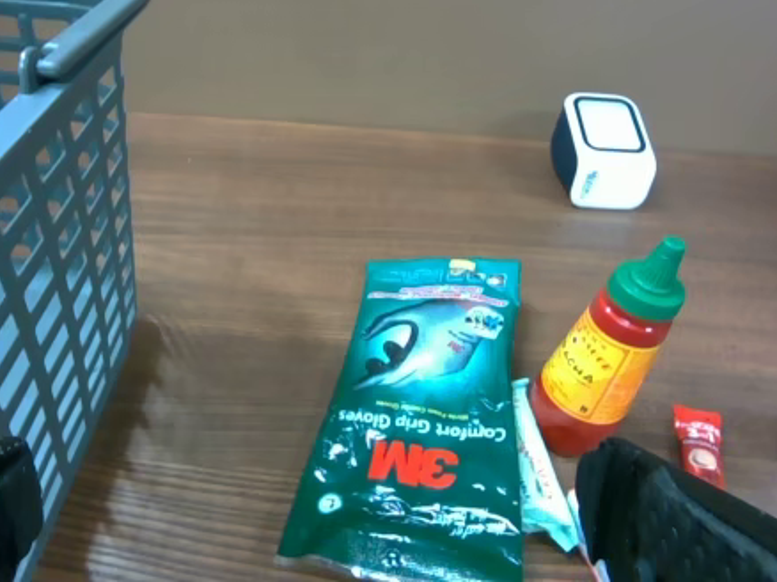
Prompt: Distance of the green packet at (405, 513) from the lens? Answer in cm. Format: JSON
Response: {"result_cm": 35.0}

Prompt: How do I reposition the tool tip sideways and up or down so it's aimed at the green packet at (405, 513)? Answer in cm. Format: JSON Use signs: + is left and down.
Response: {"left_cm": -5.3, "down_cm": 21.9}

